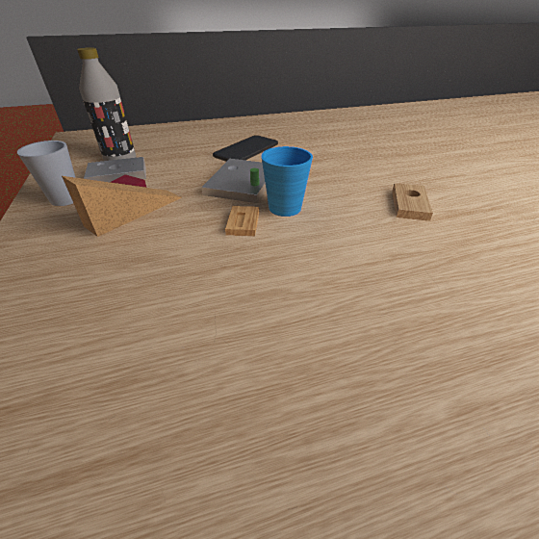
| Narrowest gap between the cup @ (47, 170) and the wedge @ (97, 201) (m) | 0.073 m |
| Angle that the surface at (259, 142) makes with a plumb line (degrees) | 90 deg |
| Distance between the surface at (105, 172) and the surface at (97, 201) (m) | 0.178 m |
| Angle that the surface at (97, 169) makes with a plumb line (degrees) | 88 deg |
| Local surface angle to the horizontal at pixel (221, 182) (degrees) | 0 deg |
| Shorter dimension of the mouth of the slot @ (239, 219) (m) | 0.013 m |
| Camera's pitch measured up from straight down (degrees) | 49 deg |
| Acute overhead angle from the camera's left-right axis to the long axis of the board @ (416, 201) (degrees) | 78 deg |
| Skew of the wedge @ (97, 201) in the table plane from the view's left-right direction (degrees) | 50 deg |
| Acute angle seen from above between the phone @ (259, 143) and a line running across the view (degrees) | 52 deg |
